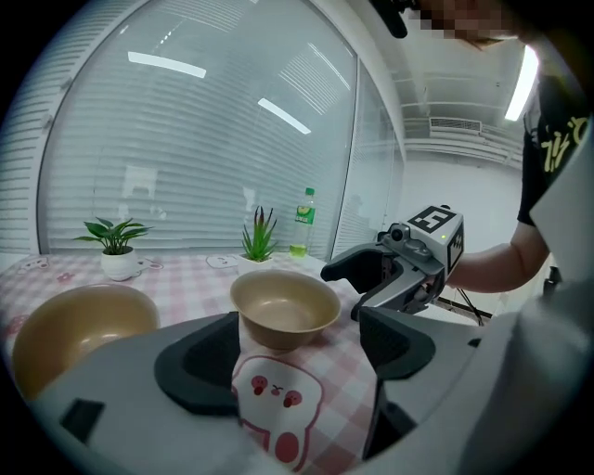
The z-distance from the camera to the point at (320, 122) is twenty inches.
The estimated depth of the point at (373, 250) from the camera is eight inches.
The direct distance between the point at (234, 258) and the point at (402, 301) works out to fourteen inches.
The distance of the point at (320, 122) from the point at (209, 300) is about twenty-nine inches.
The point at (402, 301) and the point at (209, 300) differ in depth, and the closer of them is the point at (402, 301).
Looking at the point at (216, 264) and the point at (234, 258), the camera sits closer to the point at (216, 264).
The camera is separated from the point at (312, 202) by nineteen inches.
The distance of the point at (312, 202) from the point at (216, 264) is about fourteen inches.
